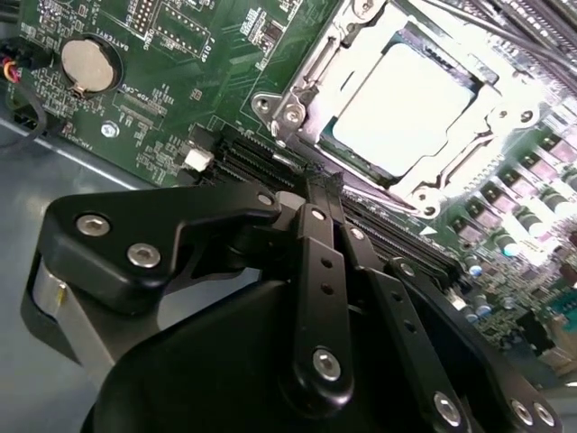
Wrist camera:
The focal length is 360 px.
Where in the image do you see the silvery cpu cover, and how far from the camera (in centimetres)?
(x=302, y=95), 14.1 centimetres

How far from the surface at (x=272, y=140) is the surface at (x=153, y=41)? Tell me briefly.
The straight-line distance between the surface at (x=153, y=41) and the surface at (x=272, y=140) is 6.0 centimetres.

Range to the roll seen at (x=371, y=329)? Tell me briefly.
I can't spot any roll.

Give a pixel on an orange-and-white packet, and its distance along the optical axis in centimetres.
I can't tell, because I don't see any orange-and-white packet.

